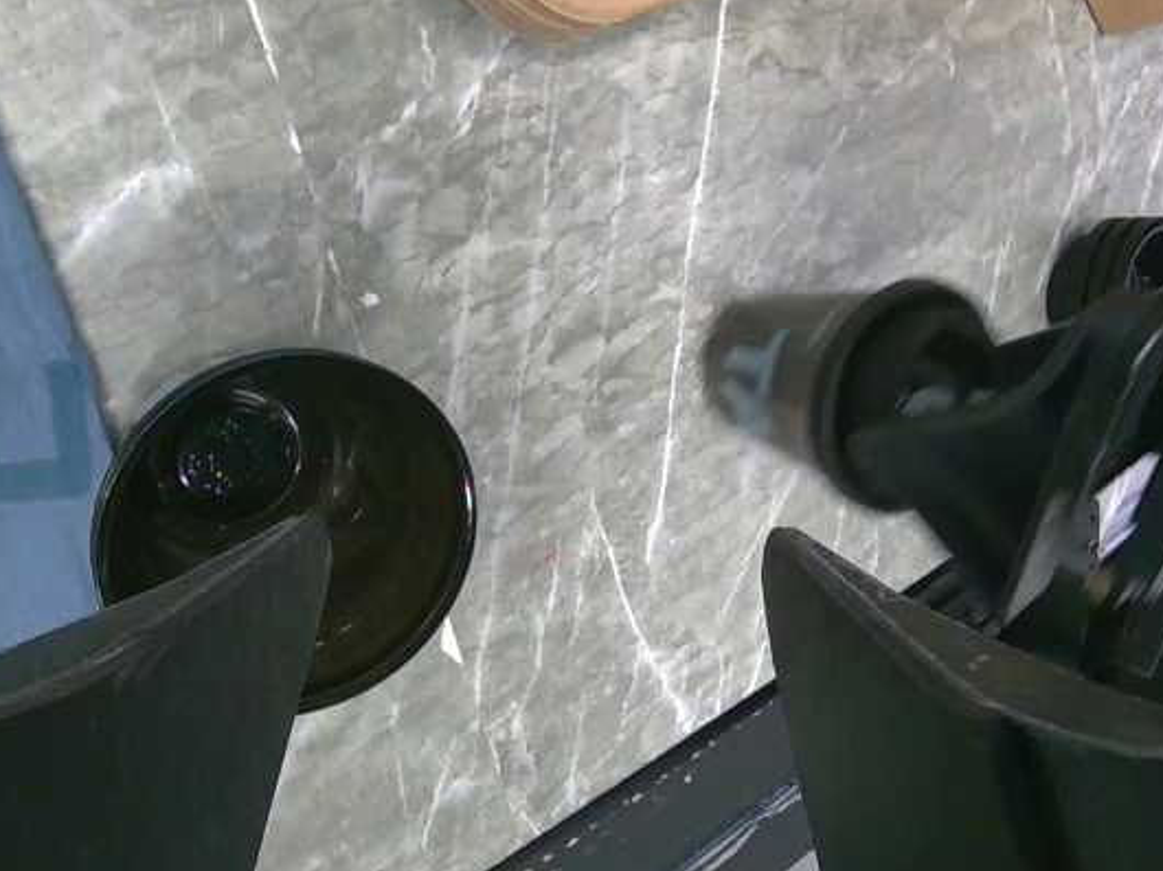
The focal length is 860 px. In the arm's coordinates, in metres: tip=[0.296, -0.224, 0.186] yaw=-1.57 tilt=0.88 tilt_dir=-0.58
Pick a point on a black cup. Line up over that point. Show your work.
Black cup: pixel (275, 435)
Going straight down, the gripper lands at: (292, 419)
Offset right in the image ≈ -0.005 m
Offset up in the image ≈ -0.005 m
Image right, in the arm's axes = (cos(yaw), sin(yaw)) = (cos(-1.57), sin(-1.57)) = (0.001, -1.000)
Image up, in the arm's axes = (-sin(yaw), cos(yaw)) = (1.000, 0.001)
Move = offset right * image right + offset up * image up = -0.005 * (0.001, -1.000) + (-0.005) * (1.000, 0.001) = (-0.005, 0.005) m
New position = tip + move = (0.296, -0.224) + (-0.005, 0.005) = (0.291, -0.219) m
Distance to move = sqrt((-0.005)^2 + 0.005^2) = 0.007 m
Already lined up (within 0.02 m)? 0.007 < 0.02, so yes
